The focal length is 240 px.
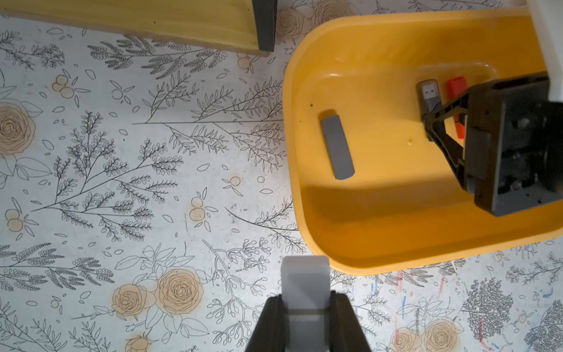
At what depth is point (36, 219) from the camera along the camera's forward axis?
213 millimetres

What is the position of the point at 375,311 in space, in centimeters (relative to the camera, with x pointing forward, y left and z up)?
(23.9, -9.4, -12.5)

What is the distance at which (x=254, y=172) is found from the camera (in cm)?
22.1

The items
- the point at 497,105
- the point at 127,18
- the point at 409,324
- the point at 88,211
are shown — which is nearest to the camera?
the point at 497,105

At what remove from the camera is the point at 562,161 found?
0.12m

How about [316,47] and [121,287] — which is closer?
[316,47]

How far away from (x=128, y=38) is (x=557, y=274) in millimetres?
482

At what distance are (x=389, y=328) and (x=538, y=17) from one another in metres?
0.26

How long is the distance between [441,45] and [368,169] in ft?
0.39

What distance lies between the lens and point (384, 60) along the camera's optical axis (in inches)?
8.17

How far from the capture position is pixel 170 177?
217mm

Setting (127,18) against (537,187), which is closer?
(537,187)

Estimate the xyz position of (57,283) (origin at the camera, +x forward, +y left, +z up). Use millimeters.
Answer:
(218, 183, -82)

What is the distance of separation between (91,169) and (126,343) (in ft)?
0.47

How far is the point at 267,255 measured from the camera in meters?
0.23

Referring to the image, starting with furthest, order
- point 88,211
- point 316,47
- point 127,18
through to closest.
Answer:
point 88,211, point 127,18, point 316,47

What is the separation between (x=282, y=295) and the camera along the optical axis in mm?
88

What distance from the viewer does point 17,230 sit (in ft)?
0.70

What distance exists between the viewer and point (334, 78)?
0.21m

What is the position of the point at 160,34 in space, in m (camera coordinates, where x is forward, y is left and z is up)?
(0.198, 0.095, 0.106)

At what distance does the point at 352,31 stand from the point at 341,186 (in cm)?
11.9

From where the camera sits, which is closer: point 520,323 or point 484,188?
point 484,188

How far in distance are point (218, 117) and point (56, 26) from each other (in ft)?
0.45
